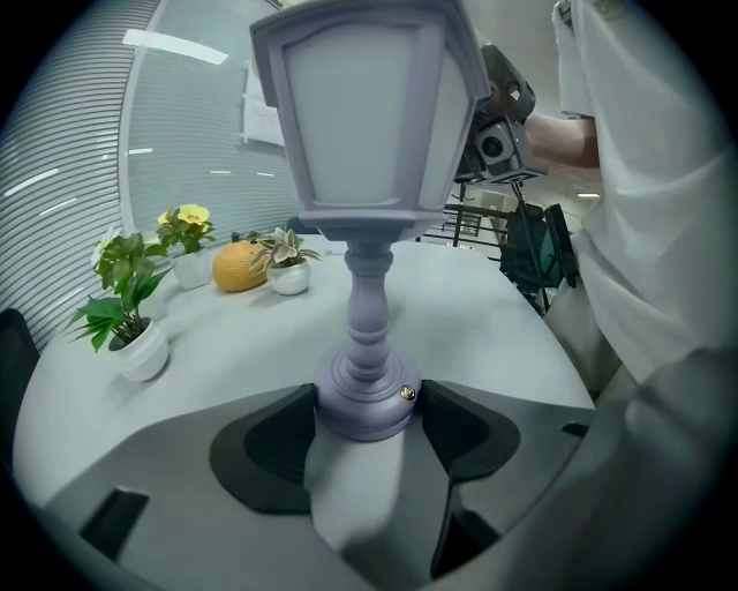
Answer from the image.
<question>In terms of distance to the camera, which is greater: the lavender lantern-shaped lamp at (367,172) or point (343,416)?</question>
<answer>Point (343,416) is more distant.</answer>
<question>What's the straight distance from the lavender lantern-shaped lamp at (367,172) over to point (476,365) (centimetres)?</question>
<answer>They're about 15.6 centimetres apart.</answer>
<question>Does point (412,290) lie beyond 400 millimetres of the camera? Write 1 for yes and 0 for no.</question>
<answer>0</answer>
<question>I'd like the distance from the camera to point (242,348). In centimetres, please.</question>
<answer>Somewhere near 13.8 centimetres.</answer>
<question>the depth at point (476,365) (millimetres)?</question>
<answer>It's roughly 127 millimetres from the lens.</answer>
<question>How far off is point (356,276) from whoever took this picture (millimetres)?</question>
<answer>66 millimetres, roughly.</answer>
